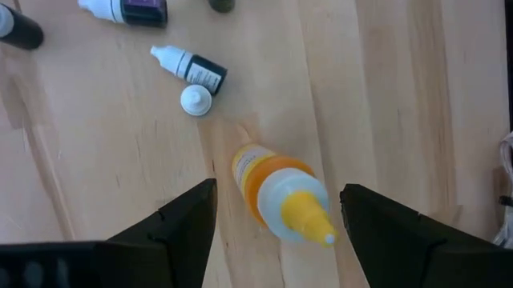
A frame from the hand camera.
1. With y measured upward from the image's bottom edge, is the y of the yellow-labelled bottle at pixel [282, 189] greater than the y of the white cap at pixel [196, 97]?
no
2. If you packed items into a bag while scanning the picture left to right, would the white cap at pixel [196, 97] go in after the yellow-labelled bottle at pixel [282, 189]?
no
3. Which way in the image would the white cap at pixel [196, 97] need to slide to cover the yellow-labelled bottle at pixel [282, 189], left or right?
right
